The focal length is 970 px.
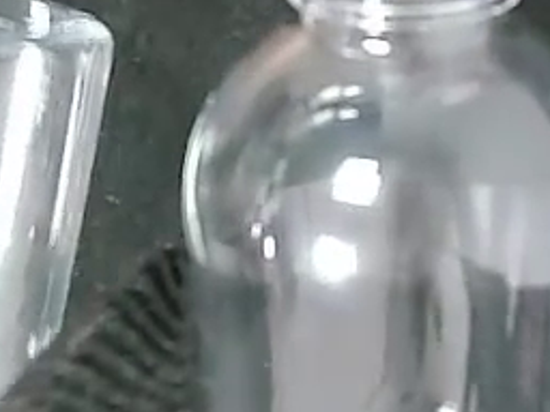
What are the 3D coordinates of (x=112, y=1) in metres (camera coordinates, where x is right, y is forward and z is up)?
(-0.030, 0.185, 0.038)

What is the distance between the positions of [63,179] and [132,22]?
0.103 feet

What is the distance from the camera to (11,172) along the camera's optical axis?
0.578 feet

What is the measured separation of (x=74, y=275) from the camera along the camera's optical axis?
202mm

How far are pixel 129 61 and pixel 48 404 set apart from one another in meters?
0.10

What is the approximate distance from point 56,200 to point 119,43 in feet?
0.10

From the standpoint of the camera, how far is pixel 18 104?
0.559 feet

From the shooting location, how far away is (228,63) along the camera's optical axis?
7.30 inches

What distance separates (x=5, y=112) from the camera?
17.0 centimetres

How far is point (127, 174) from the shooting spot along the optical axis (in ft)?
0.64

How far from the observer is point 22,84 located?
0.17 m

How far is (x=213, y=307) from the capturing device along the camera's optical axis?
115 mm

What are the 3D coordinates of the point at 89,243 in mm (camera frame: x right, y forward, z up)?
(-36, 201, -7)

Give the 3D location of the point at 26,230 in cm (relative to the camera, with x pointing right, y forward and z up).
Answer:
(-4.3, 18.2, -0.4)

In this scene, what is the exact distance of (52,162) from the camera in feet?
0.59

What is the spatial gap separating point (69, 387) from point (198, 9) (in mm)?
98
